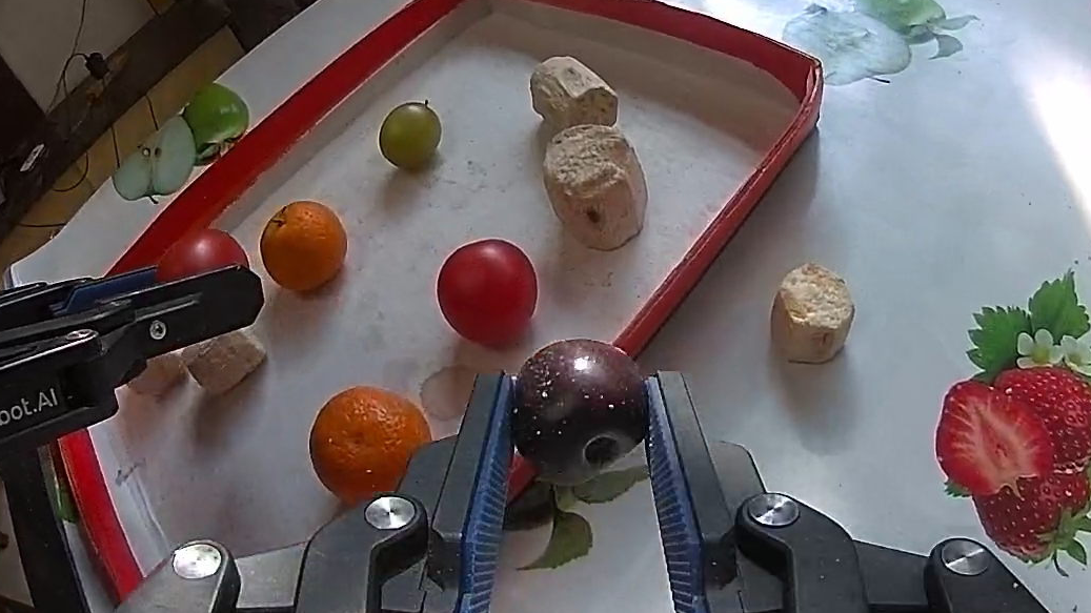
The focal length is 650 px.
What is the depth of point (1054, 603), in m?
0.116
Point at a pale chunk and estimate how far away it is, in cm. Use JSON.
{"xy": [595, 179], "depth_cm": 20.8}
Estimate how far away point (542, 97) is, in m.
0.249
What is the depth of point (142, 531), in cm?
18.5
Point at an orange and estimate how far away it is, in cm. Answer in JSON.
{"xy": [367, 430], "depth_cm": 16.5}
